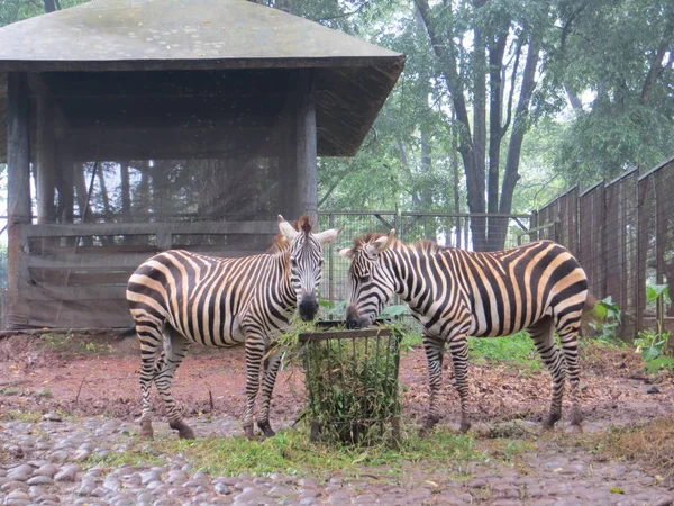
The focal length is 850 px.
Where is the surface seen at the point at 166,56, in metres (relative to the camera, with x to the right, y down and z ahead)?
(-2.08, -2.40, 10.38)

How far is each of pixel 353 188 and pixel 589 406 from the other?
18188 millimetres

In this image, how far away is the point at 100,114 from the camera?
39.5ft

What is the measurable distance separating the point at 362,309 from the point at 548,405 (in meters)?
2.84

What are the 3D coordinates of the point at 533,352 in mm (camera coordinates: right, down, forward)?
(2918, 1480, 12617)

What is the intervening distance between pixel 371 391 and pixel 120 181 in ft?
22.6

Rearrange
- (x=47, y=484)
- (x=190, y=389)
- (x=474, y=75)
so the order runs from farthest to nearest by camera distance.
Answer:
(x=474, y=75)
(x=190, y=389)
(x=47, y=484)

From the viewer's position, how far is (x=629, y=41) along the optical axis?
2070 cm

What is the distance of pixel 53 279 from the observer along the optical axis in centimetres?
1137

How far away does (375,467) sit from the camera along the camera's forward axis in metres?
5.56

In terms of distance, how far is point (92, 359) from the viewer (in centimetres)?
1108

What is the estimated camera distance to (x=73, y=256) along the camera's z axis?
37.3ft

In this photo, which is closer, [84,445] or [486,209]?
[84,445]

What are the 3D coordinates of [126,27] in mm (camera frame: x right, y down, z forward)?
(-2879, -3079, 11586)

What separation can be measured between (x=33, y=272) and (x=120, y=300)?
1.20 metres

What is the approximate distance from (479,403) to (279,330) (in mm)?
2554

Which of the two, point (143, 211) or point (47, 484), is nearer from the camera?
point (47, 484)

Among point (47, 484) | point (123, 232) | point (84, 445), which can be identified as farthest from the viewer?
point (123, 232)

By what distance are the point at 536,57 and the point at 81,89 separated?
17104 millimetres

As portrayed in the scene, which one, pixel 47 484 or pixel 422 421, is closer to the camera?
pixel 47 484

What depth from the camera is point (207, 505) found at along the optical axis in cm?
459

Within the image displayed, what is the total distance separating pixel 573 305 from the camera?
7574mm

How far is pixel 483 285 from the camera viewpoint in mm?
7543
